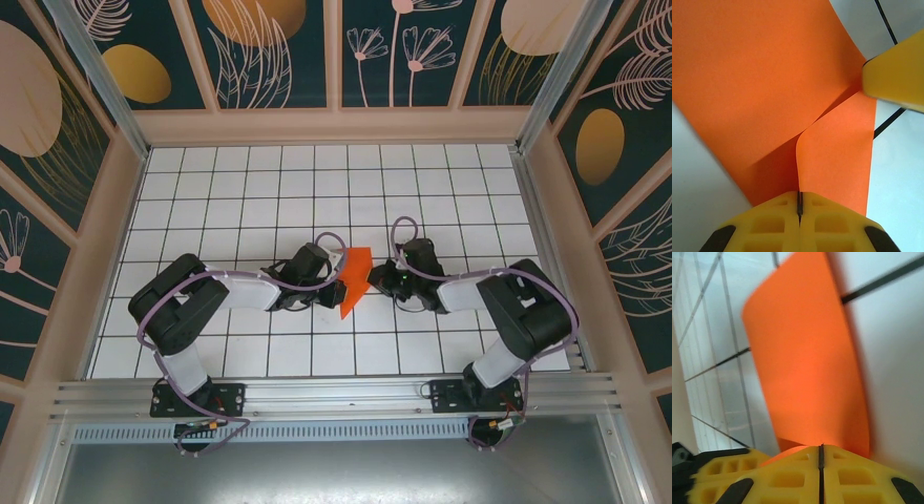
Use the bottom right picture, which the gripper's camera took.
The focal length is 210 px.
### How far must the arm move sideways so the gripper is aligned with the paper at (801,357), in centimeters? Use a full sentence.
The left/right displacement of the paper at (801,357) relative to the tool tip is 1.1 centimeters to the left.

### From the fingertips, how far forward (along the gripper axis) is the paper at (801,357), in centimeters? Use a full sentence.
For the fingertips to be even with the paper at (801,357), the arm must advance 4.4 centimeters.

